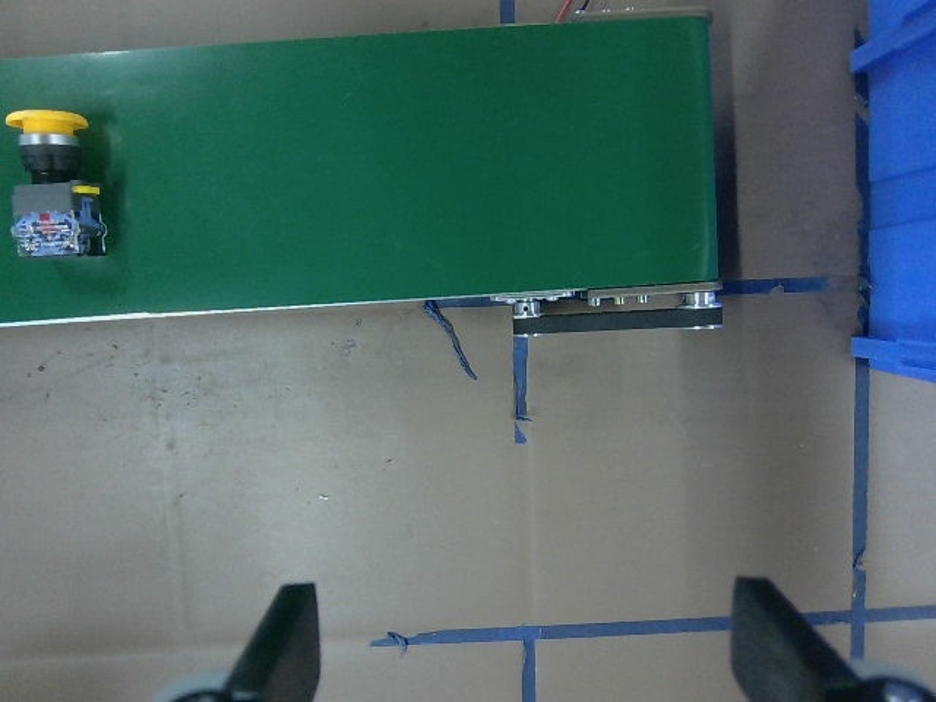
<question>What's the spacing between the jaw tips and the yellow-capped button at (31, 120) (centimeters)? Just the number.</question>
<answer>37.5</answer>
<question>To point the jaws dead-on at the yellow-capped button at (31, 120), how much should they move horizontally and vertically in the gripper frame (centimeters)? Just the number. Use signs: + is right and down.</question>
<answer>(-25.3, -15.9)</answer>
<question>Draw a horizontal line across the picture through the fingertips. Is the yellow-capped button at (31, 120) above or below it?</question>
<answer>above</answer>
